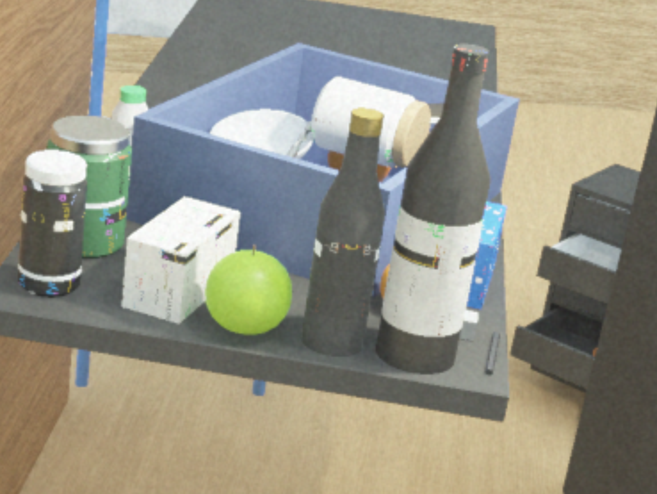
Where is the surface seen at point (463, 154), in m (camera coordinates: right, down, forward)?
(0.118, -0.081, 1.294)

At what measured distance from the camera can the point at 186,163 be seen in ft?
5.071

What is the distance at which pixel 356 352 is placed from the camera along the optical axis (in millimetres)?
1385

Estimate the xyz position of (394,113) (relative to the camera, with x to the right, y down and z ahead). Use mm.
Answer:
(71, -145, 1607)

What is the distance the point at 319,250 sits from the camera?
134.6 centimetres

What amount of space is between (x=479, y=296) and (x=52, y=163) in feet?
1.500

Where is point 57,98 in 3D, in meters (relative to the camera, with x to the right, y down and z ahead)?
(-0.462, -0.253, 2.473)

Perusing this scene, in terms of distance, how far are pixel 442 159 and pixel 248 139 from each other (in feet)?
1.507

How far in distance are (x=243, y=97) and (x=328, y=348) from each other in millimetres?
486

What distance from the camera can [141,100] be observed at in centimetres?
170.2

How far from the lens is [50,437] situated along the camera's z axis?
284.7 cm

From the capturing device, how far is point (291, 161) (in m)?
1.493

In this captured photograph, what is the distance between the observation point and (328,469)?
288.9cm

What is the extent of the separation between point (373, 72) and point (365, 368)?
23.24 inches

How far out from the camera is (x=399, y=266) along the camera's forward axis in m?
1.341

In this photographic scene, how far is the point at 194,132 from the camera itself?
1533 millimetres
